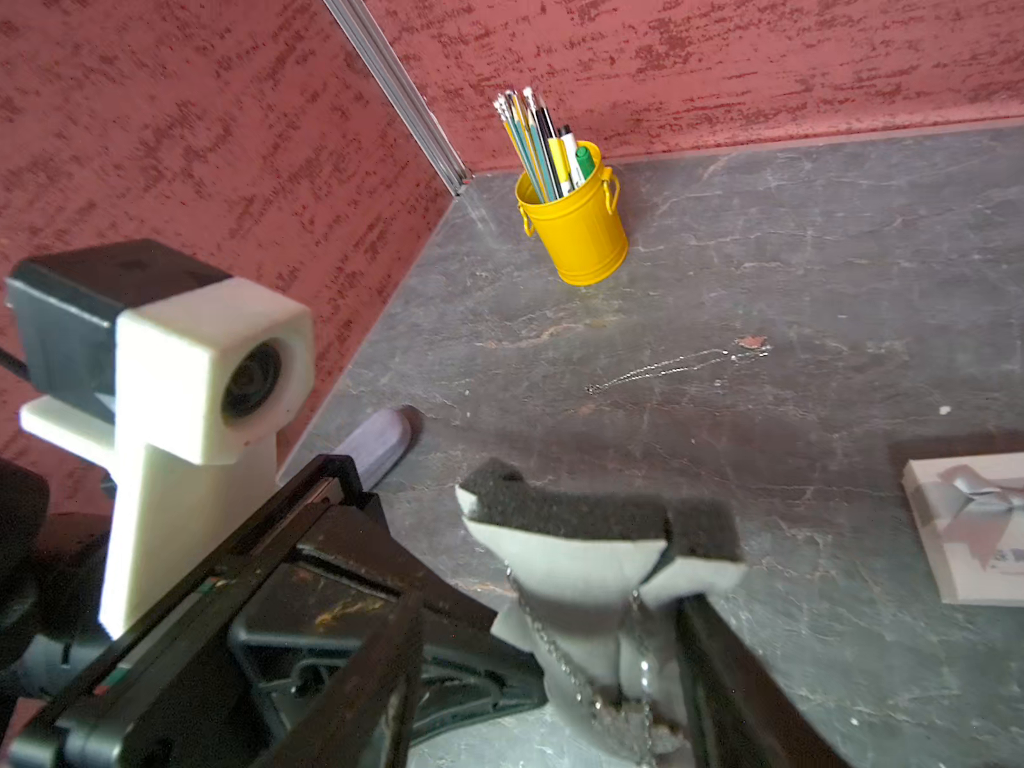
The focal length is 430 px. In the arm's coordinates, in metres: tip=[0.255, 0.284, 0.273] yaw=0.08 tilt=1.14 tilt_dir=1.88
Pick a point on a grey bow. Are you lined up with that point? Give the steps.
Grey bow: at (1022, 497)
Spot straight below the gripper: (721, 682)
Gap right in the image ~ 0.180 m
Gap up in the image ~ 0.075 m
Image right, in the arm's axes = (cos(yaw), sin(yaw)) = (cos(0.08), sin(0.08)) = (0.997, 0.080)
Image up, in the arm's axes = (-sin(yaw), cos(yaw)) = (-0.080, 0.997)
Move = gap right * image right + gap up * image up = 0.180 * (0.997, 0.080) + 0.075 * (-0.080, 0.997) = (0.173, 0.089) m
New position = tip + move = (0.255, 0.284) + (0.173, 0.089) = (0.428, 0.373) m
Length of the move = sqrt(0.173**2 + 0.089**2) = 0.195 m
Lined up (within 0.02 m)? 0.195 >= 0.02, so no
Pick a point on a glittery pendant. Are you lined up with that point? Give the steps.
Glittery pendant: at (624, 722)
Spot straight below the gripper: (721, 682)
Gap right in the image ~ 0.010 m, ignoring height (the point only appears left of the landing spot because of the viewpoint)
Gap up in the image ~ -0.017 m
Image right, in the arm's axes = (cos(yaw), sin(yaw)) = (cos(0.08), sin(0.08)) = (0.997, 0.080)
Image up, in the arm's axes = (-sin(yaw), cos(yaw)) = (-0.080, 0.997)
Move = gap right * image right + gap up * image up = 0.010 * (0.997, 0.080) + (-0.017) * (-0.080, 0.997) = (0.011, -0.016) m
New position = tip + move = (0.255, 0.284) + (0.011, -0.016) = (0.266, 0.268) m
Length of the move = sqrt(0.011**2 + (-0.016)**2) = 0.019 m
Lined up (within 0.02 m)? 0.019 < 0.02, so yes
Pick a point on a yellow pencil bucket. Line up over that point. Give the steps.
Yellow pencil bucket: at (578, 220)
Spot straight below the gripper: (721, 682)
Gap right in the image ~ -0.045 m
Gap up in the image ~ 0.368 m
Image right, in the arm's axes = (cos(yaw), sin(yaw)) = (cos(0.08), sin(0.08)) = (0.997, 0.080)
Image up, in the arm's axes = (-sin(yaw), cos(yaw)) = (-0.080, 0.997)
Move = gap right * image right + gap up * image up = -0.045 * (0.997, 0.080) + 0.368 * (-0.080, 0.997) = (-0.074, 0.363) m
New position = tip + move = (0.255, 0.284) + (-0.074, 0.363) = (0.181, 0.647) m
Length of the move = sqrt((-0.074)**2 + 0.363**2) = 0.370 m
Lined up to begin with (within 0.02 m)? 0.370 >= 0.02, so no
